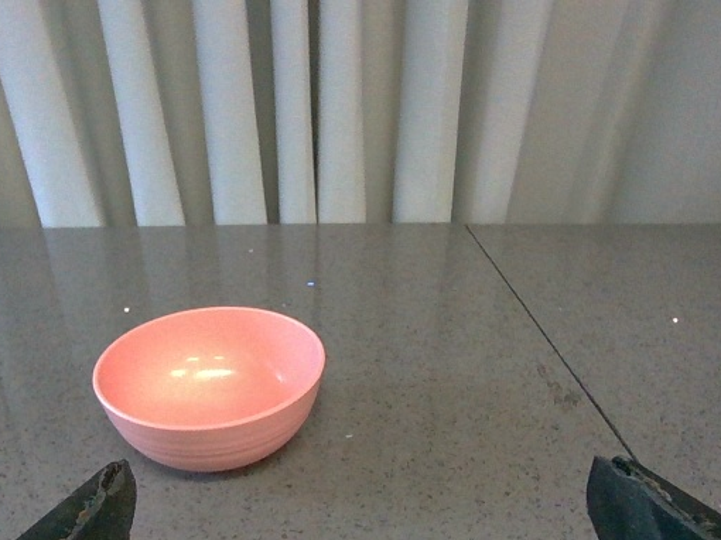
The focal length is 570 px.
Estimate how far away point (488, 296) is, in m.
0.527
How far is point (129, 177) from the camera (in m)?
0.725
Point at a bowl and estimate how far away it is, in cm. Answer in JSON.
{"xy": [209, 383], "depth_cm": 39.0}
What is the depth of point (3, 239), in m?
0.680
